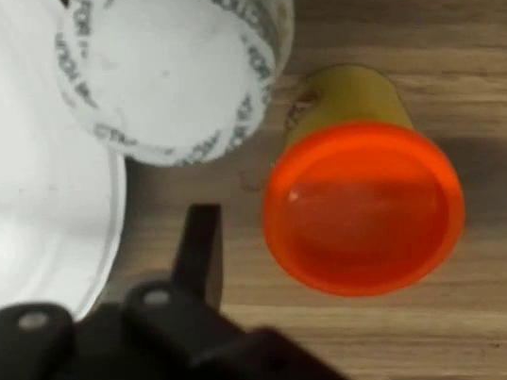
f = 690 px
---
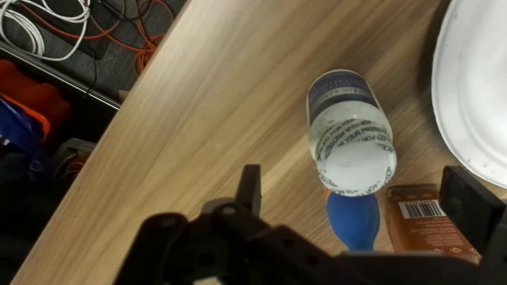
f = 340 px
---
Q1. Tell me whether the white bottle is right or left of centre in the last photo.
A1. Right

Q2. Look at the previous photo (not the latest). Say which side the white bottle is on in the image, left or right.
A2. Left

